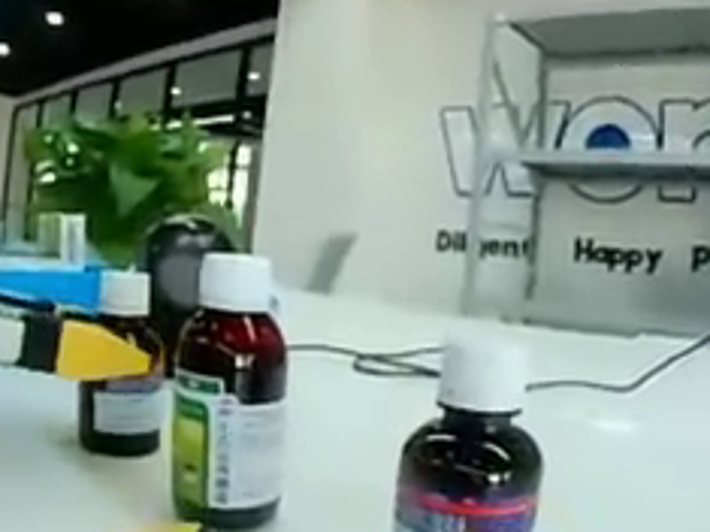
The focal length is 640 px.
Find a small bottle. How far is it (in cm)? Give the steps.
Location: (231, 361)
Endpoints: (176, 391), (285, 391)
Apparent size = 285 - 176 = 109 px
Real size ≈ 4.4 cm
Depth = focal length × real size / apparent size = 640 × 4.4 / 109 = 25.8 cm
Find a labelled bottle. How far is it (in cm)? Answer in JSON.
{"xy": [125, 409], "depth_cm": 31.0}
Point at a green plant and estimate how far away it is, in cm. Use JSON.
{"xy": [125, 173], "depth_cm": 82.8}
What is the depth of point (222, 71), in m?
4.746
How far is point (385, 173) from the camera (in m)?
3.329
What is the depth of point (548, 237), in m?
2.776
